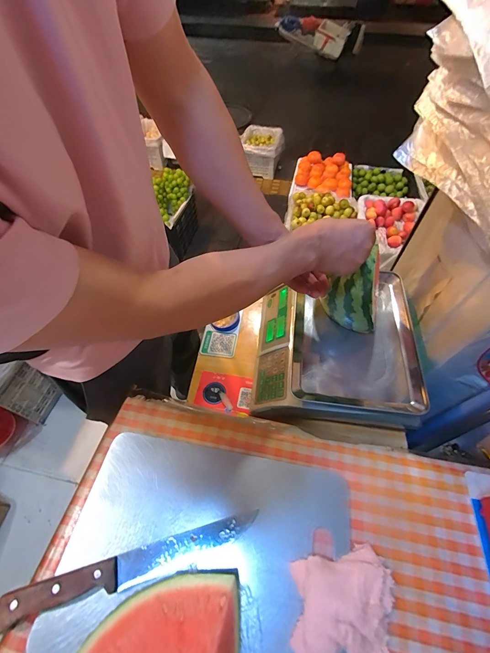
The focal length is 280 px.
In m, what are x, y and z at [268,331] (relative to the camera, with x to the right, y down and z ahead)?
(0.056, 0.013, 0.679)

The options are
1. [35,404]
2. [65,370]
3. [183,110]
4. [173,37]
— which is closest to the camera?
[173,37]

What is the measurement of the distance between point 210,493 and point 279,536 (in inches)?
4.01

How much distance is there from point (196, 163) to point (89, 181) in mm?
188

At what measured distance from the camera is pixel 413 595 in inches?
12.67

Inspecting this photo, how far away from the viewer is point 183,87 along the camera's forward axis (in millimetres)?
325

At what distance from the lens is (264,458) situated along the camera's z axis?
402mm

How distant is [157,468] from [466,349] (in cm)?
51.2

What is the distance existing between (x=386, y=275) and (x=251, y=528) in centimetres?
57.5

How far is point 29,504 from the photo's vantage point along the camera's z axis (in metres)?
1.108

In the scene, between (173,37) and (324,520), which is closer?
(173,37)

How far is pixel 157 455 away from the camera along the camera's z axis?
41.2 cm

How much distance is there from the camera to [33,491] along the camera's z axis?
1132 millimetres

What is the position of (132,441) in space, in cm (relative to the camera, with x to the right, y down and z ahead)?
(-16.8, 17.1, 42.0)

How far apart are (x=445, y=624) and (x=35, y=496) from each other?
1.380 m

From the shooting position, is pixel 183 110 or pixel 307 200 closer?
pixel 183 110

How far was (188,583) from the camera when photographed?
1.024 feet

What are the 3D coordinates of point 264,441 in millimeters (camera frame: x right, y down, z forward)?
(29, 170, 415)

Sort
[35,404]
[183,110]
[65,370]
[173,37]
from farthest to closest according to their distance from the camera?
[35,404]
[65,370]
[183,110]
[173,37]

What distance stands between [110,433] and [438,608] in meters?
0.463

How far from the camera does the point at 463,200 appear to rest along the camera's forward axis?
0.372 meters

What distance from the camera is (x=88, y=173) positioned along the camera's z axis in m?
0.239

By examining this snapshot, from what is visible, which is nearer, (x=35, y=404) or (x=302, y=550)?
(x=302, y=550)
